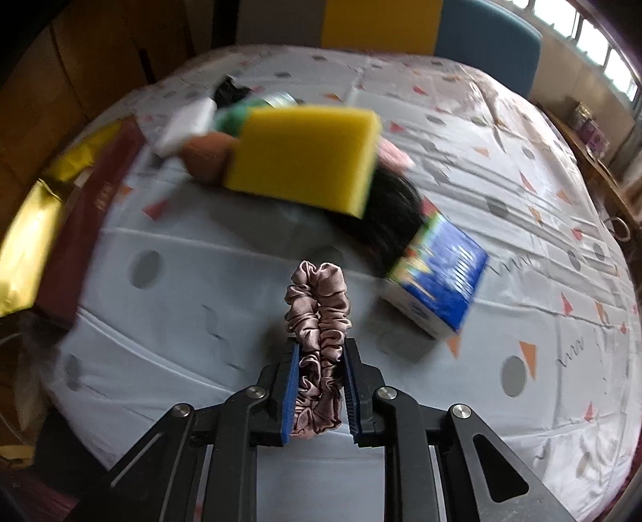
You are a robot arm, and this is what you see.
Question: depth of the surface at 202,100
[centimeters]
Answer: 23.3

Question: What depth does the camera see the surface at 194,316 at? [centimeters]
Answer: 14.4

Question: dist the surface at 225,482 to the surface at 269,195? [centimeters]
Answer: 15.9

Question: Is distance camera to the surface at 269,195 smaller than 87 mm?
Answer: no

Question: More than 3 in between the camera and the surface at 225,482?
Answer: no

